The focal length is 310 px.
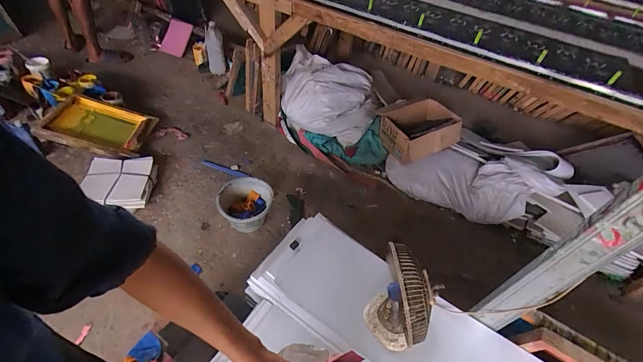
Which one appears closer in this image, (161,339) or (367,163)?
(161,339)

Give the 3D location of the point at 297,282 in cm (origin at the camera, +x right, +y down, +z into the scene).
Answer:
(-7.2, 30.2, 91.8)

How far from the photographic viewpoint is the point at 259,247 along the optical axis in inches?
54.61

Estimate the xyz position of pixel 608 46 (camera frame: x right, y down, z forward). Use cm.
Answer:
(139.1, -65.2, 149.1)

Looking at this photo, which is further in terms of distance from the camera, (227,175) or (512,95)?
(512,95)

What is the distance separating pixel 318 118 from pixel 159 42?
5.370 feet

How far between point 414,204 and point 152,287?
5.018 feet

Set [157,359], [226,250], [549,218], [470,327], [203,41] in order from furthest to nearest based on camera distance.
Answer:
1. [203,41]
2. [549,218]
3. [226,250]
4. [157,359]
5. [470,327]

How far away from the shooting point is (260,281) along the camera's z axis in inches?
36.76

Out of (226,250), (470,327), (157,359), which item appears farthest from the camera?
(226,250)

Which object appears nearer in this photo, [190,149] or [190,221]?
[190,221]

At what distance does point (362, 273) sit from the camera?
934mm

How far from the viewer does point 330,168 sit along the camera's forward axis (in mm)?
1797

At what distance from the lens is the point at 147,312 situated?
1.120m

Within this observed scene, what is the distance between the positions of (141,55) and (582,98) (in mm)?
2762

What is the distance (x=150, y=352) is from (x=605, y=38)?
7.810ft

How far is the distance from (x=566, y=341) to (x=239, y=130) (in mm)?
1693

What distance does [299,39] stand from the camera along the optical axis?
2.008 m

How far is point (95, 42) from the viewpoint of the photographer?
2.249 metres

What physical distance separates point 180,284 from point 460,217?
154.9 cm

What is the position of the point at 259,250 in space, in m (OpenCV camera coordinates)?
(-0.277, 0.312, 1.380)

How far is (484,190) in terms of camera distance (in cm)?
155.9

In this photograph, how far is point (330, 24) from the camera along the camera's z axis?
133.2 centimetres
